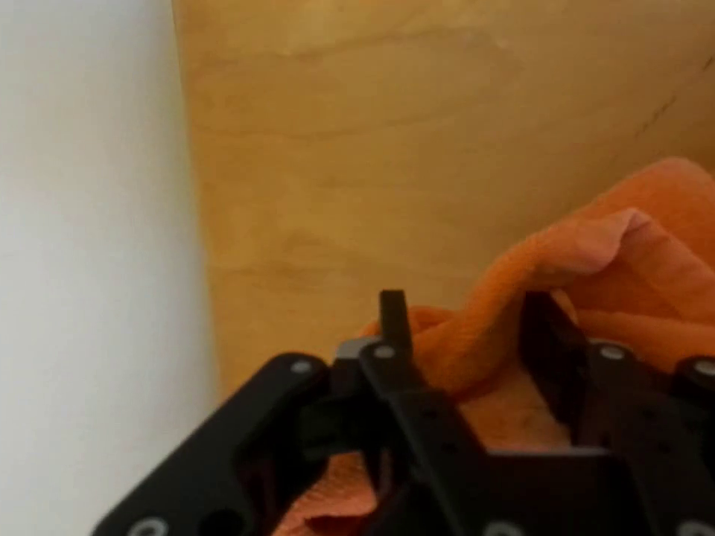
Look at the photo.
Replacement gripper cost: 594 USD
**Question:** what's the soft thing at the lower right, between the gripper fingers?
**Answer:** an orange cloth or towel

**Question:** Find the depth of the surface at 506,207. Use m. Answer in a sentence.
**Answer:** I'd estimate 0.250 m.

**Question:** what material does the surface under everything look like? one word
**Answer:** Wood

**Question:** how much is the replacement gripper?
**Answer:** 594 USD

**Question:** Do you think the point at 32,261 or the towel at 685,283 is closer to the camera? Tell me briefly.
**Answer:** the towel

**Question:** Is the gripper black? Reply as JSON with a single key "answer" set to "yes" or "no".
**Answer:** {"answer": "yes"}

**Question:** The surface at 316,61 vs the surface at 20,164: is the first one nearer the camera?
**Answer:** Yes

**Question:** Depth reading at the surface at 320,322 in m? Tell me briefly.
**Answer:** Depth: 0.331 m.

